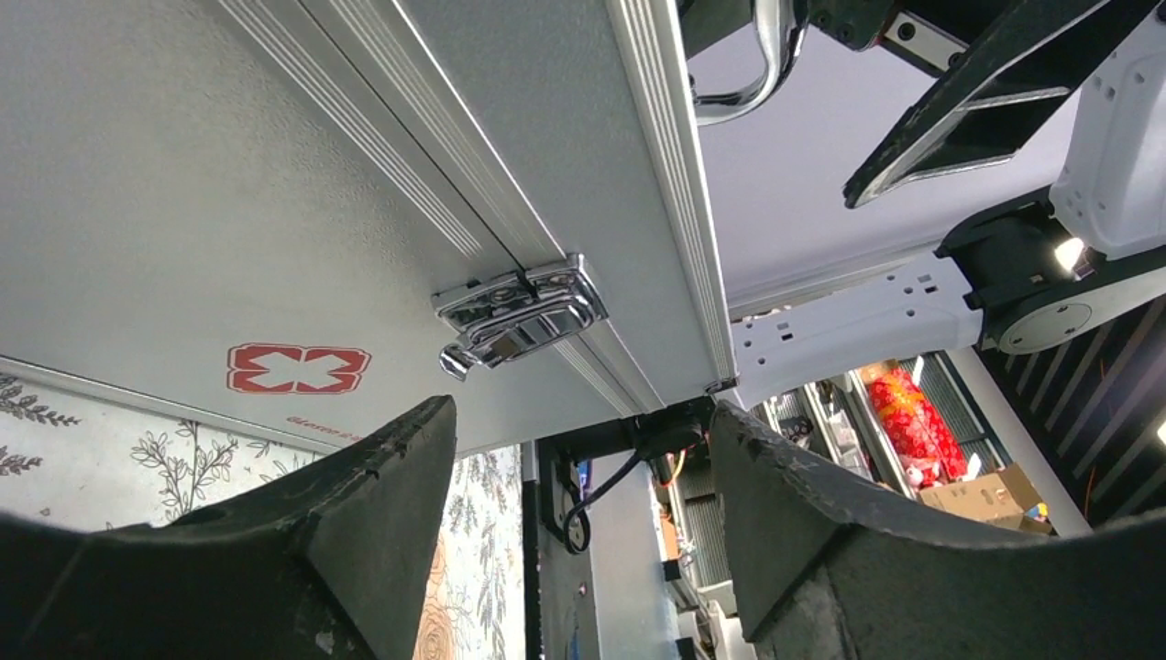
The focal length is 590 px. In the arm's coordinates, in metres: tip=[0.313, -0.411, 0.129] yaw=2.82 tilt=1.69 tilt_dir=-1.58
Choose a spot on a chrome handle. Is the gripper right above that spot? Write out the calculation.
Chrome handle: at (734, 106)
Spot straight below the gripper: (203, 523)
Offset right in the image ~ -0.038 m, ignoring height (the point only appears right of the landing spot because of the viewpoint)
Offset up in the image ~ 0.076 m
Image right, in the arm's axes = (cos(yaw), sin(yaw)) = (cos(2.82), sin(2.82)) = (-0.949, 0.316)
Image up, in the arm's axes = (-sin(yaw), cos(yaw)) = (-0.316, -0.949)
Move = offset right * image right + offset up * image up = -0.038 * (-0.949, 0.316) + 0.076 * (-0.316, -0.949) = (0.012, -0.084) m
New position = tip + move = (0.313, -0.411) + (0.012, -0.084) = (0.325, -0.495) m
Distance to move = sqrt(0.012**2 + (-0.084)**2) = 0.085 m
Lined up (within 0.02 m)? 0.085 >= 0.02, so no
